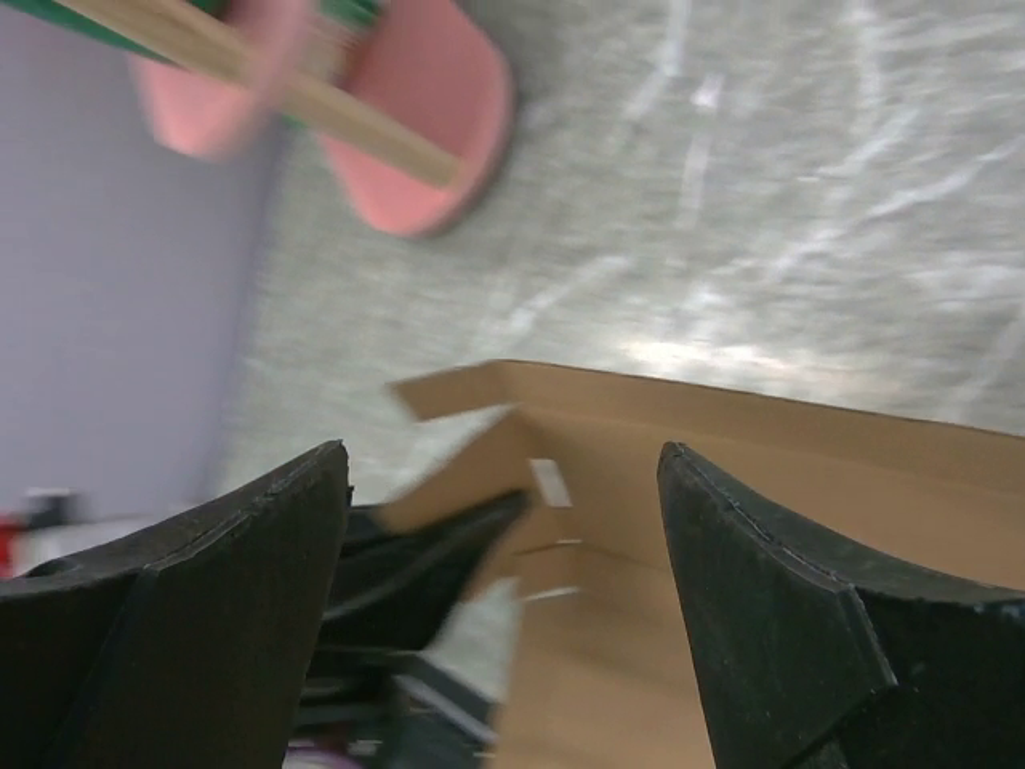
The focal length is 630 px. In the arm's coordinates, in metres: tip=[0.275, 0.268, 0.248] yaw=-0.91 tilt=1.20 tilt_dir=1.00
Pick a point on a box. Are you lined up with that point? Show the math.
Box: at (602, 689)
Going straight down, the gripper lands at: (811, 486)
Gap right in the picture ≈ -0.100 m
Gap up in the picture ≈ -0.106 m
Picture right, in the arm's axes = (cos(yaw), sin(yaw)) = (cos(-0.91), sin(-0.91)) = (0.614, -0.790)
Picture up, in the arm's axes = (-sin(yaw), cos(yaw)) = (0.790, 0.614)
Move = gap right · picture right + gap up · picture up = -0.100 · (0.614, -0.790) + (-0.106) · (0.790, 0.614) = (-0.145, 0.014) m
New position = tip + move = (0.275, 0.268) + (-0.145, 0.014) = (0.130, 0.282) m
Distance to move = √((-0.145)² + 0.014²) = 0.146 m
Lined up (within 0.02 m)? 0.146 ≥ 0.02, so no
